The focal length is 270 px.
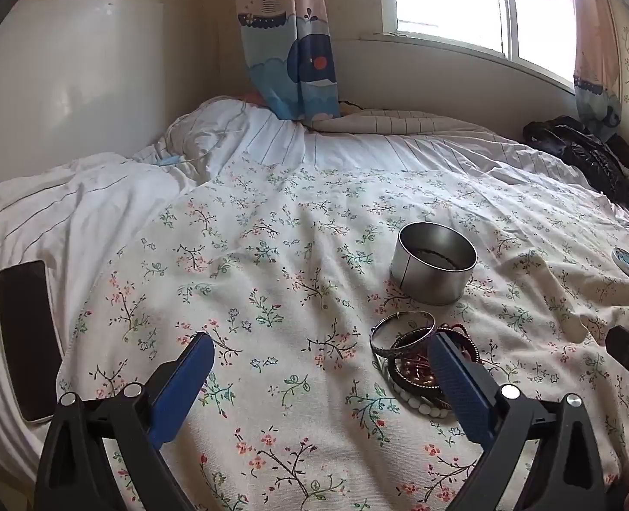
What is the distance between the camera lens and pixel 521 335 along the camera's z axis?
0.218 metres

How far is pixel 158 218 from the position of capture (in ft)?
1.051

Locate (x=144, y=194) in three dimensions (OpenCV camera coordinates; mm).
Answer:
(-262, -96, 342)

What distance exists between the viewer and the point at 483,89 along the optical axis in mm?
848

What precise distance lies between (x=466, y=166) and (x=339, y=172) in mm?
388

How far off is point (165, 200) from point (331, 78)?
82.4cm

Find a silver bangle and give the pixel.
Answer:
(401, 331)

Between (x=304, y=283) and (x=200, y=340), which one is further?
(x=304, y=283)

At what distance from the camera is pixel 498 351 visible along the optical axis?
21.0 centimetres

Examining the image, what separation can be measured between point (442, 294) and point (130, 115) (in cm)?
89.8

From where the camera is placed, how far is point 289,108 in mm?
876

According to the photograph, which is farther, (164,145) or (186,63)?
(186,63)

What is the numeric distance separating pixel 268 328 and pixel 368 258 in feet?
0.514

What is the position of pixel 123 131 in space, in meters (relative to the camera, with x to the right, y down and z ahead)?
(-0.563, -0.370, 0.571)

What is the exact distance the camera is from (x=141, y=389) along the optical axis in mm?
62

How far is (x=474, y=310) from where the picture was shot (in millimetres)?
262

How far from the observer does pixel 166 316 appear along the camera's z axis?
0.680 feet

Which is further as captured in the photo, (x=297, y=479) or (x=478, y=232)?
(x=478, y=232)

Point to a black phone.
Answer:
[26, 338]

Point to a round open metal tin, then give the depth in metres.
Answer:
(433, 267), 0.253 metres
